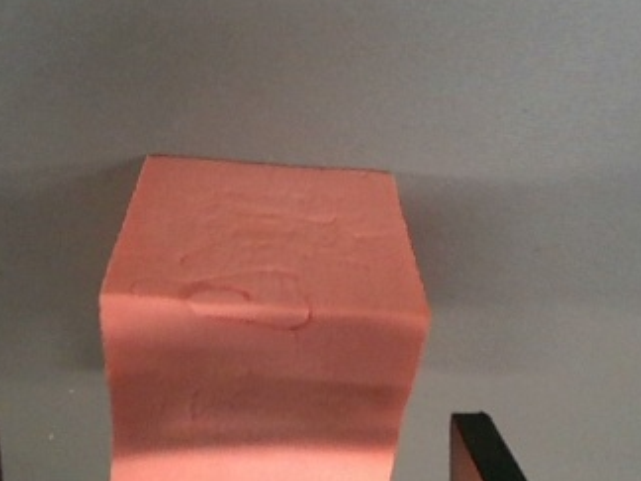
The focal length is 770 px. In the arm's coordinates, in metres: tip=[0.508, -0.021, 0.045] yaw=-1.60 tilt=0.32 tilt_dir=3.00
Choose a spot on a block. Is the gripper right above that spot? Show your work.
Block: at (266, 319)
Where the gripper would land: (227, 434)
Error right in the image ≈ 0.009 m
Error up in the image ≈ 0.035 m
Image right, in the arm's axes = (cos(yaw), sin(yaw)) = (cos(-1.60), sin(-1.60)) = (-0.029, -1.000)
Image up, in the arm's axes = (-sin(yaw), cos(yaw)) = (1.000, -0.029)
Move = error right × image right + error up × image up = 0.009 × (-0.029, -1.000) + 0.035 × (1.000, -0.029) = (0.035, -0.010) m
Goal = tip + move = (0.508, -0.021) + (0.035, -0.010) = (0.543, -0.031) m
Length of the move = √(0.035² + (-0.010)²) = 0.036 m
Lined up (within 0.02 m)? 0.036 ≥ 0.02, so no
